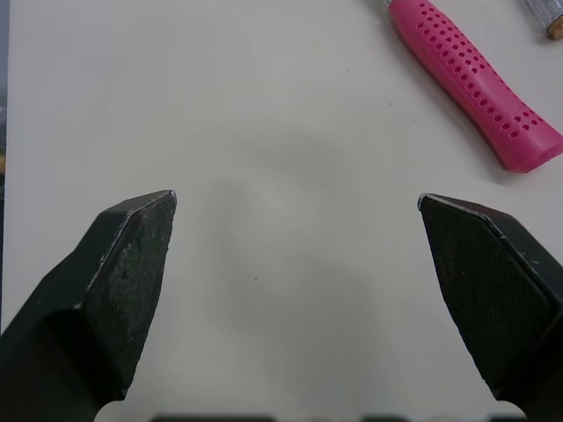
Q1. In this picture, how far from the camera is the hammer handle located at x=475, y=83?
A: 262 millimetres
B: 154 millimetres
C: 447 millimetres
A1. B

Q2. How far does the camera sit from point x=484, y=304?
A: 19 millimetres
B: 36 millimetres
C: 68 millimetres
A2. C

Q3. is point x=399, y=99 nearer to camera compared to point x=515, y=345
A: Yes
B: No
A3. B

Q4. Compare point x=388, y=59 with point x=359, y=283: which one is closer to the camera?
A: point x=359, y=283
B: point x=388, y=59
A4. A

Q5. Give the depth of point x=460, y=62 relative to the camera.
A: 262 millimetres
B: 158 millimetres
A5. B

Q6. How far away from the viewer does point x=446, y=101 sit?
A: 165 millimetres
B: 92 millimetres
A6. A

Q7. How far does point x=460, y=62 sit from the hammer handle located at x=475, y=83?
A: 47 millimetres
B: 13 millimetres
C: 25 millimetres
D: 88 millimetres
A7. B

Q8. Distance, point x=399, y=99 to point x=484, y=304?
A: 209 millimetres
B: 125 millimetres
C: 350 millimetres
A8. B

